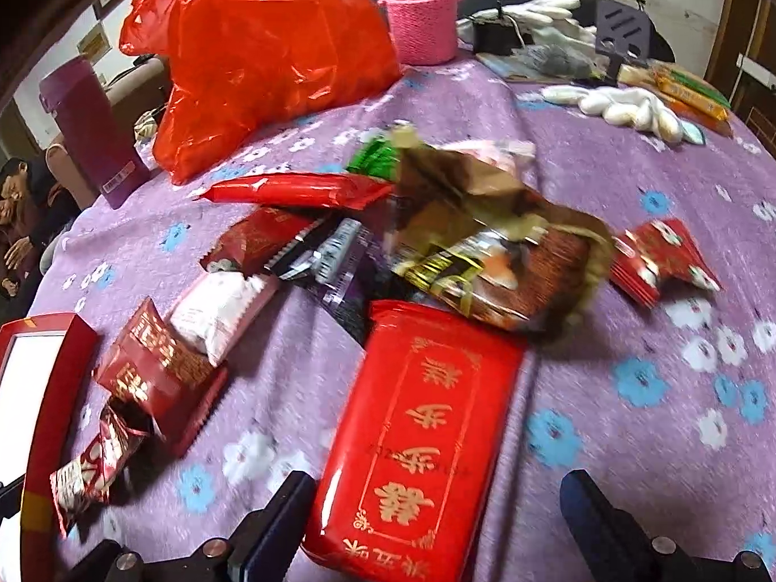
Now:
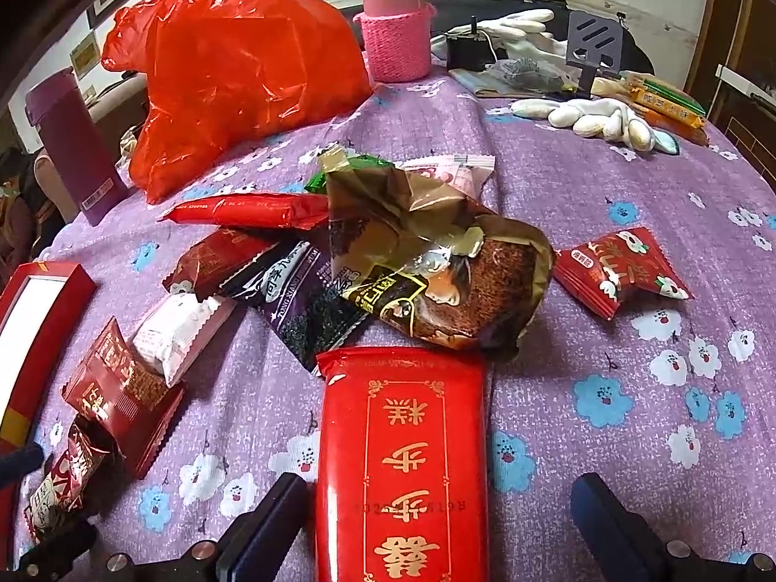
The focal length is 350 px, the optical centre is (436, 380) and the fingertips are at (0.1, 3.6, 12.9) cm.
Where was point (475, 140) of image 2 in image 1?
[512, 126]
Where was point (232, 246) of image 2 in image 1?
[276, 225]
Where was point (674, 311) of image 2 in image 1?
[704, 301]
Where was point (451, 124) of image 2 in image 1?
[485, 109]
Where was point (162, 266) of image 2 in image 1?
[195, 246]
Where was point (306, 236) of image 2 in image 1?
[355, 215]
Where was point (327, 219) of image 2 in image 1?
[384, 197]
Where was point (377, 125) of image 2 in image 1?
[410, 108]
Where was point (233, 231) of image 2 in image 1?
[276, 210]
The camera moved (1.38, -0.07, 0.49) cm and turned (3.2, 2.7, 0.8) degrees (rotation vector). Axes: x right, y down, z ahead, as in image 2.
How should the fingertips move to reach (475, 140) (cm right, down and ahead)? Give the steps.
Match in image 1: (512, 126)
Lens distortion: too large to triangulate
Depth ~ 19.0 cm
Right of the camera ~ 2.6 cm
Down from the camera ~ -15.8 cm
From the fingertips = (right, down, depth) - fingertips = (2.6, -15.8, 19.0) - (0.1, 3.6, 12.9) = (2.5, -19.4, 6.1) cm
Between the fingers? no
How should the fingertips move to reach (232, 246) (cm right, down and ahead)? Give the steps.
Match in image 1: (276, 225)
Lens distortion: too large to triangulate
Depth ~ 13.4 cm
Right of the camera ~ -9.5 cm
Down from the camera ~ -6.2 cm
From the fingertips = (right, down, depth) - fingertips = (-9.5, -6.2, 13.4) - (0.1, 3.6, 12.9) = (-9.6, -9.8, 0.5) cm
Between the fingers? no
